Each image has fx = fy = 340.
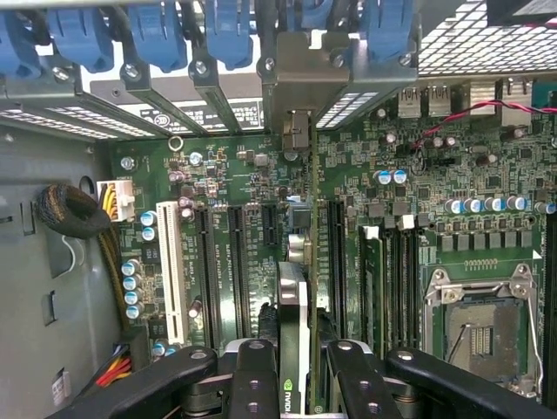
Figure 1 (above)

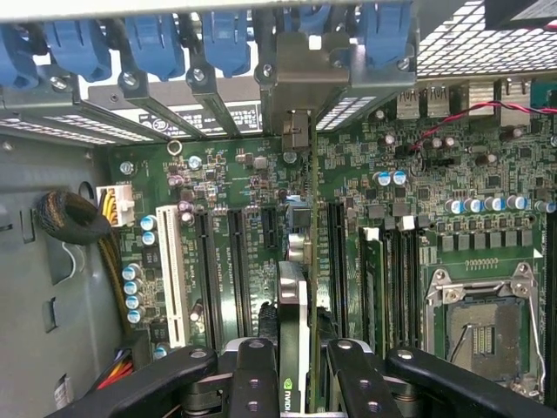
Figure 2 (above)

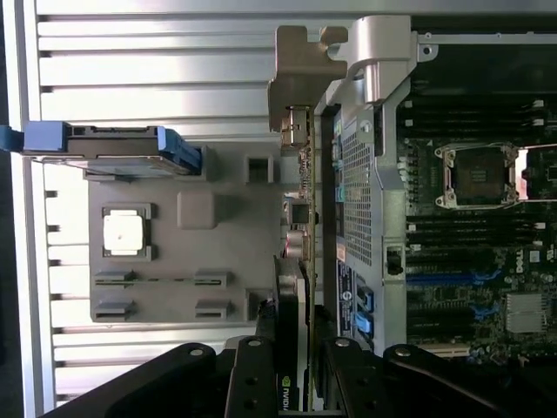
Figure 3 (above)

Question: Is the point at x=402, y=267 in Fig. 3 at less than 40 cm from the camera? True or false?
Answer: true

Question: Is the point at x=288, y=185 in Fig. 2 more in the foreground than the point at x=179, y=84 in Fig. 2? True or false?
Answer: false

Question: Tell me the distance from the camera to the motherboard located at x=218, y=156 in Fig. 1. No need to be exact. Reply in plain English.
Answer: The motherboard located at x=218, y=156 in Fig. 1 has a depth from the camera of 21 cm.

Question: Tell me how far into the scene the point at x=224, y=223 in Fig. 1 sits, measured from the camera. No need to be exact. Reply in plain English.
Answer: The point at x=224, y=223 in Fig. 1 has a depth from the camera of 21 cm.

